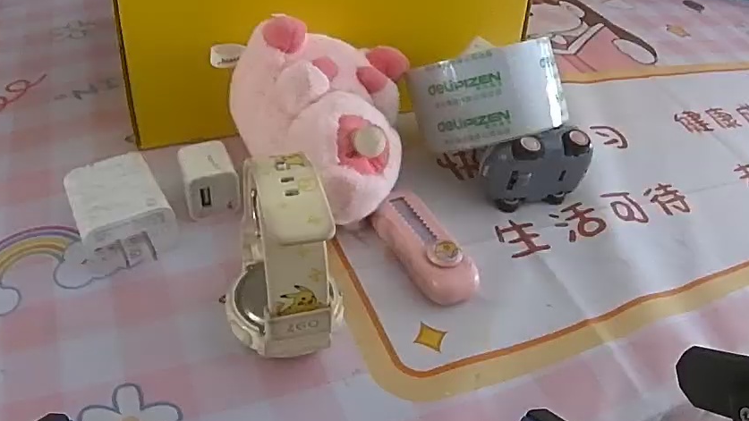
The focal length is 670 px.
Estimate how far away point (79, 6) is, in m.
0.54
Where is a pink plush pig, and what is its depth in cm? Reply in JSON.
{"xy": [319, 105], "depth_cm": 29.6}
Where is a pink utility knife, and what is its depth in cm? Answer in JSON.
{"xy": [429, 248], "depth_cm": 29.1}
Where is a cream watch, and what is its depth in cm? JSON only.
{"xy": [285, 256], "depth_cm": 21.9}
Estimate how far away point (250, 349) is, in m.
0.27
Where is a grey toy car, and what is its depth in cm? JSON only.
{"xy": [535, 168], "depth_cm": 31.9}
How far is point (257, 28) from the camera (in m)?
0.31
